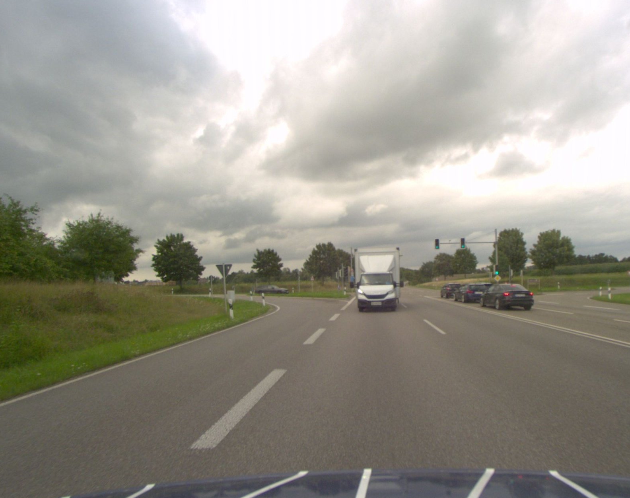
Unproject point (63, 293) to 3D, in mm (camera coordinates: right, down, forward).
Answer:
(-11195, 2151, 18301)

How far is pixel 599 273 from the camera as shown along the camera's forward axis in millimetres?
61844

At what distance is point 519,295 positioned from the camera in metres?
16.8

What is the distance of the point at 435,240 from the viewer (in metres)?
40.5

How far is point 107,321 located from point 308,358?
9468 mm

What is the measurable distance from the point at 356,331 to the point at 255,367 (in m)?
5.50

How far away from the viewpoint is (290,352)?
892cm

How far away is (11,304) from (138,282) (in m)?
14.6

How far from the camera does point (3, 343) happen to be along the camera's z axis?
10.7 meters

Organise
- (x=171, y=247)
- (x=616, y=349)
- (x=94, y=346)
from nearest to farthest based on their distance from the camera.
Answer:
(x=616, y=349), (x=94, y=346), (x=171, y=247)

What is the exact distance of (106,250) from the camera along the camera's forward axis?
33.5 meters

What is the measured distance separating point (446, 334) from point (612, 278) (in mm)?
60716

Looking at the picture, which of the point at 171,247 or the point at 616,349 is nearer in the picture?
the point at 616,349

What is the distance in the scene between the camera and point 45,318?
45.5ft

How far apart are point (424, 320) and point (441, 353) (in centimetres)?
689

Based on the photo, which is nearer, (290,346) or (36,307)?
(290,346)

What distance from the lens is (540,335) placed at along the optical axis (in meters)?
9.53

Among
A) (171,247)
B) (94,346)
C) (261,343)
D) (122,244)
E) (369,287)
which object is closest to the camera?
(261,343)

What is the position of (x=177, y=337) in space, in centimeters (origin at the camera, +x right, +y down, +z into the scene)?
(-459, 310, 1308)

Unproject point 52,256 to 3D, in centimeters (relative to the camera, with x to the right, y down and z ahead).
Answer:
(-1970, 85, 3136)

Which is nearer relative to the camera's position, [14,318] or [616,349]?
[616,349]

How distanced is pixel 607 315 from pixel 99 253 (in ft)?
115

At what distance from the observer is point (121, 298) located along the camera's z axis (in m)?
20.4
